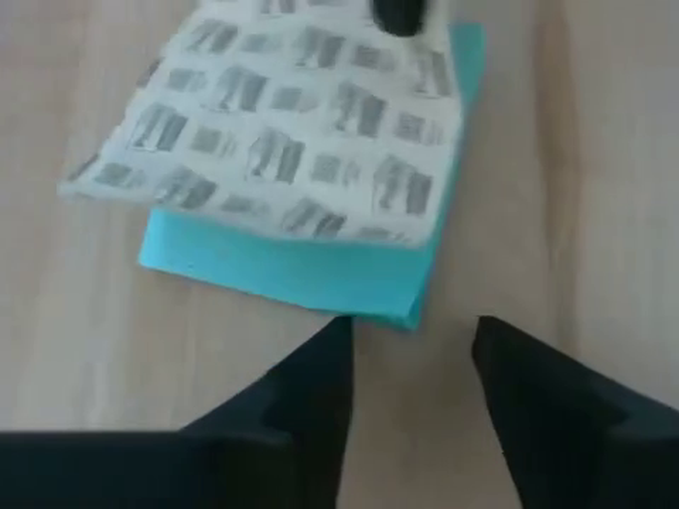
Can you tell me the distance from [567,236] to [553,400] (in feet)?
0.173

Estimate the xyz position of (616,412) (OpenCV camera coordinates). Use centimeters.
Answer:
(3.8, 2.1, 5.9)

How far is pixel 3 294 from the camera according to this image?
0.446 ft

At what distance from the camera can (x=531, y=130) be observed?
0.378 feet

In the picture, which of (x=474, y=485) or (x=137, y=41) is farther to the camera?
(x=137, y=41)

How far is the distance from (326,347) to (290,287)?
1.01 inches

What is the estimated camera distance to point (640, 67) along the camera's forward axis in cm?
11.3

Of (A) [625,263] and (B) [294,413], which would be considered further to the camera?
(A) [625,263]

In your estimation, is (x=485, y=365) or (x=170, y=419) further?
(x=170, y=419)

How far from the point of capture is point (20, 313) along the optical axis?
13.4 cm

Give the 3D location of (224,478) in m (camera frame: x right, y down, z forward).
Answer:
(-0.010, 0.019, 0.039)

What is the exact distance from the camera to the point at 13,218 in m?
0.142

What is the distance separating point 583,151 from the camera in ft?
0.364

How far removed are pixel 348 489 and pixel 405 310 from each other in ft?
0.143

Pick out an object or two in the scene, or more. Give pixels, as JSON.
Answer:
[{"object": "small teal-edged packet", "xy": [304, 185]}]

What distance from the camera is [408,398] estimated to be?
106 mm

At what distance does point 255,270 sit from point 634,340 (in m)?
0.090

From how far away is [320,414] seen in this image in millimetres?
71
